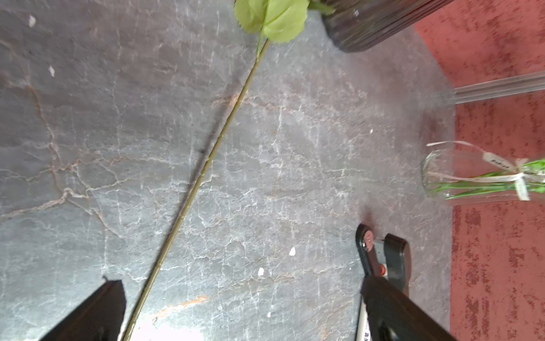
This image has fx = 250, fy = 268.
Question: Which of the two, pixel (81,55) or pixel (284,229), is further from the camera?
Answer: pixel (284,229)

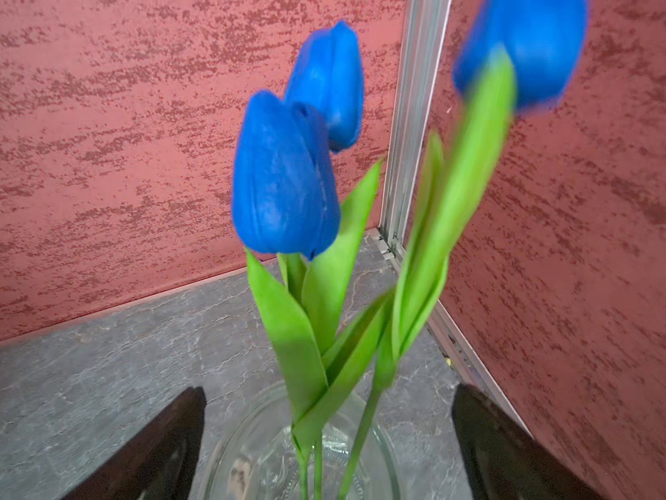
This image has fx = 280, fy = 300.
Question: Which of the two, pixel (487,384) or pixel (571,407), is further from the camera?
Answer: pixel (487,384)

